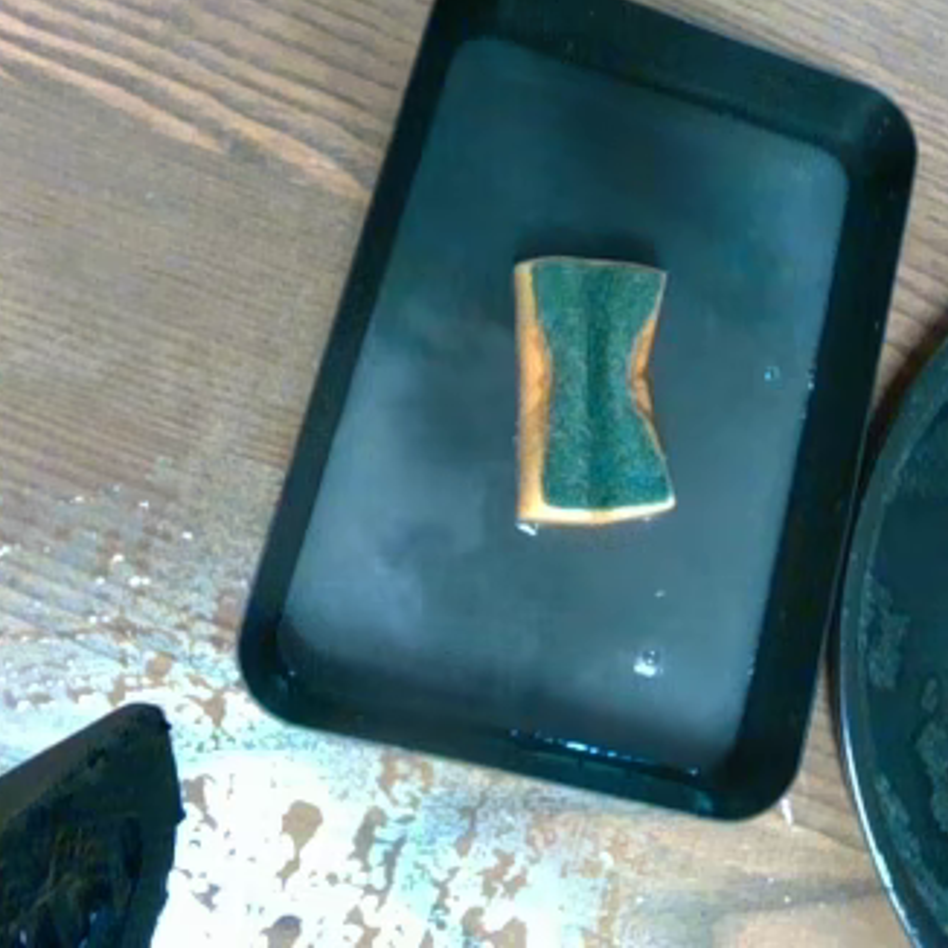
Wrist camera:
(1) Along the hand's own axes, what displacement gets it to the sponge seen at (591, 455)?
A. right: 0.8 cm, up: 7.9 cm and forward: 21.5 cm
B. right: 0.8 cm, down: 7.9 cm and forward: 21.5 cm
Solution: B
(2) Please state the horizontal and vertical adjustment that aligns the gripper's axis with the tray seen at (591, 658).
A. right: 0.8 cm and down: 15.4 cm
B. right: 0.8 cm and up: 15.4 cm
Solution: A
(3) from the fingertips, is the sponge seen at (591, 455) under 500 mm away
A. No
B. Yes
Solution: B
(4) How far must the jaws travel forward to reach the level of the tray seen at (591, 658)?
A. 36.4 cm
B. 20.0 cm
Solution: B
